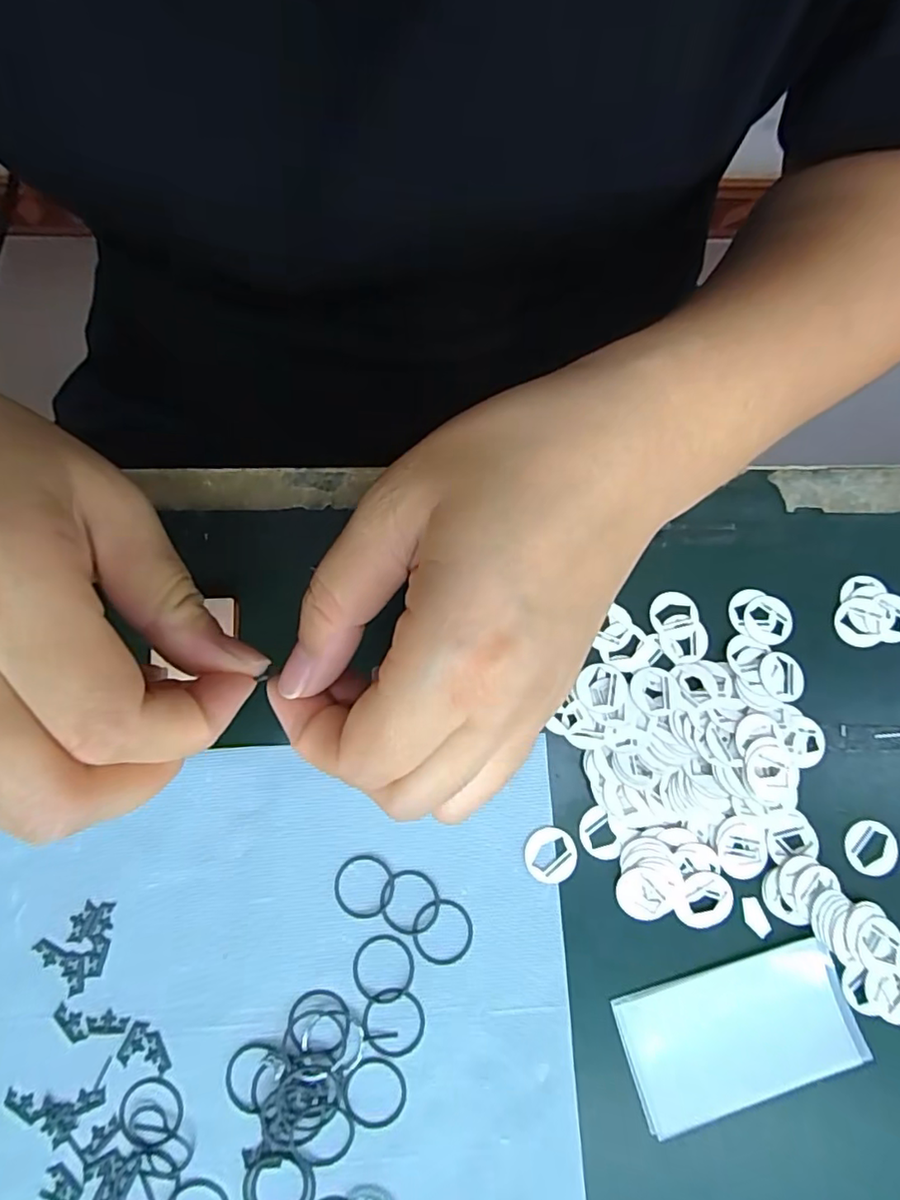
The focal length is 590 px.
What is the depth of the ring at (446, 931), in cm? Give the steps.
Opposite edges: (437, 896), (437, 966)
Actual size ≈ 2.4 cm
Apparent size = 966 - 896 = 70 px
Depth = focal length · actual size / apparent size = 590 · 2.4 / 70 = 20.2 cm
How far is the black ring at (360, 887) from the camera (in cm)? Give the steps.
Opposite edges: (364, 854), (364, 919)
Actual size ≈ 2.2 cm
Apparent size = 919 - 854 = 65 px
Depth = focal length · actual size / apparent size = 590 · 2.2 / 65 = 20.0 cm
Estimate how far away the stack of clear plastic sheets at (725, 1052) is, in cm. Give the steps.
Opposite edges: (630, 1073), (845, 1001)
Actual size ≈ 7.6 cm
Apparent size = √((845 - 630)² + (1073 - 1001)²) = 227 px
Depth = focal length · actual size / apparent size = 590 · 7.6 / 227 = 19.8 cm
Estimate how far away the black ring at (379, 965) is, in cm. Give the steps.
Opposite edges: (383, 934), (383, 1004)
Actual size ≈ 2.4 cm
Apparent size = 1004 - 934 = 70 px
Depth = focal length · actual size / apparent size = 590 · 2.4 / 70 = 20.2 cm
